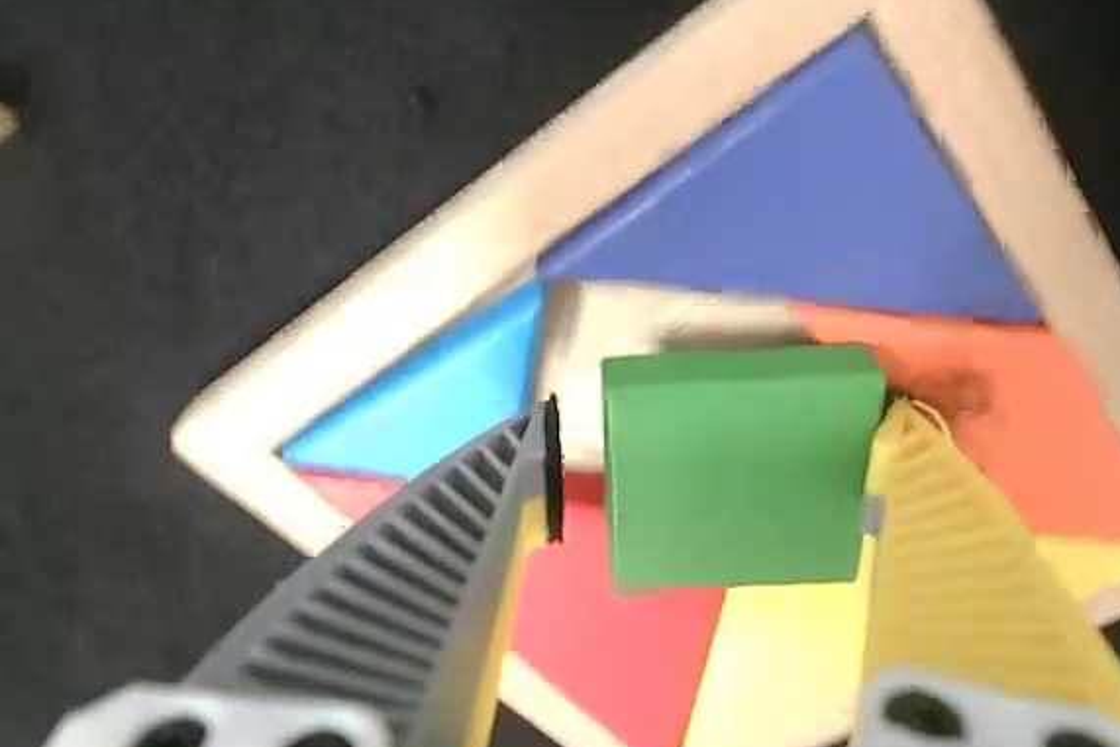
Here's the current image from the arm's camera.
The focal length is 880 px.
the green square measured width: 1.4in
straight-line distance the small blue triangle located at (463,383) to the green square located at (738,451): 1.5in
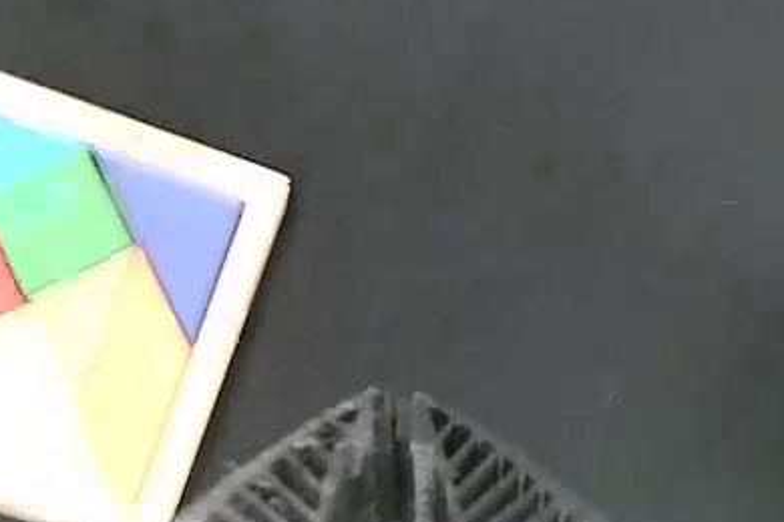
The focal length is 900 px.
the yellow triangle located at (127,390) measured width: 1.0in
